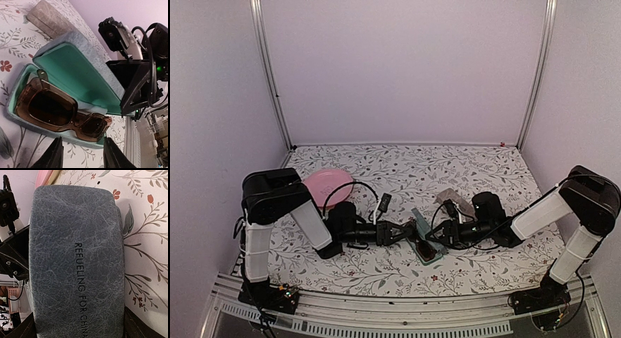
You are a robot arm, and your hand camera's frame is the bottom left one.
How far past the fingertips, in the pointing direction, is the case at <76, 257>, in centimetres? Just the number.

0.7

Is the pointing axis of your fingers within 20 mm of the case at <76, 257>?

No

